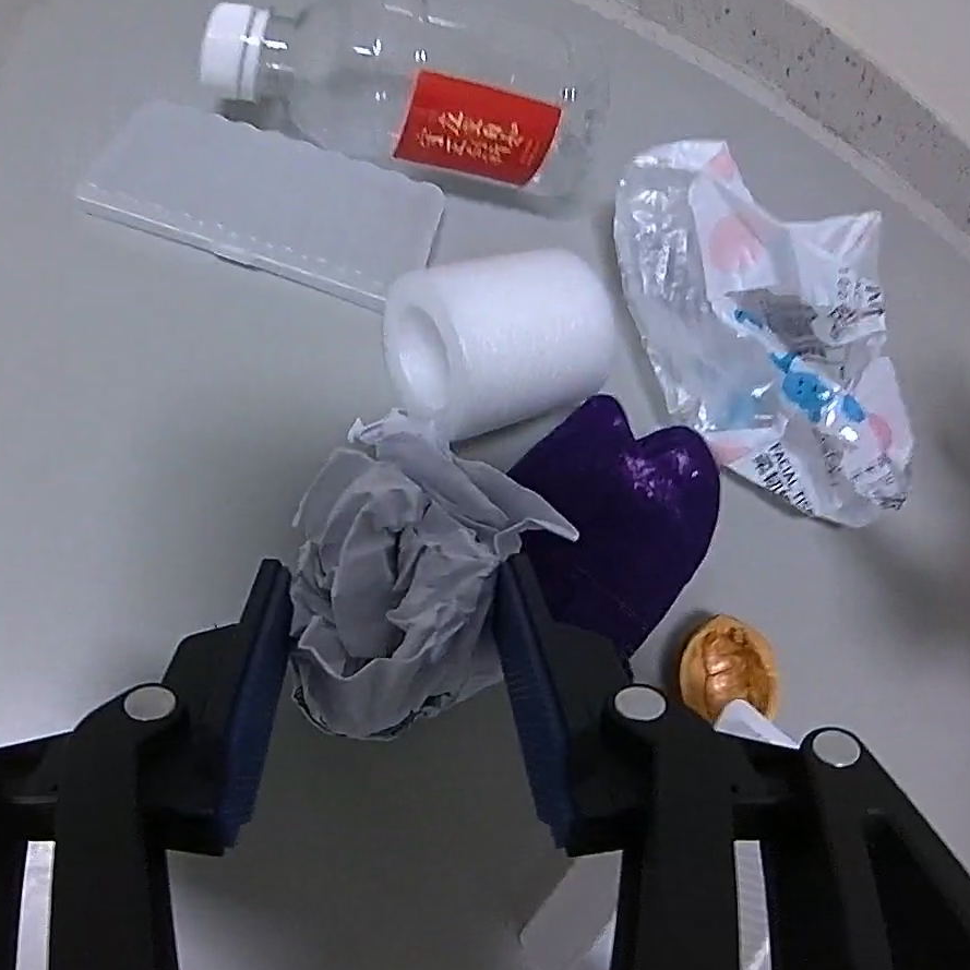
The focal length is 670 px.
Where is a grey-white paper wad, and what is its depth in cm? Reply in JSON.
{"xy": [409, 531], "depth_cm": 11.5}
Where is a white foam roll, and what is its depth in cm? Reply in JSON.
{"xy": [488, 344], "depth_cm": 14.9}
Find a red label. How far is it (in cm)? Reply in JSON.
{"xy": [470, 127], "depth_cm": 18.5}
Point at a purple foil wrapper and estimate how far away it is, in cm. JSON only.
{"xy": [639, 501], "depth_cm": 15.2}
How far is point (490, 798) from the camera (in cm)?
14.1
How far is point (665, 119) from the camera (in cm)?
28.4
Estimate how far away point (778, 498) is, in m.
0.200
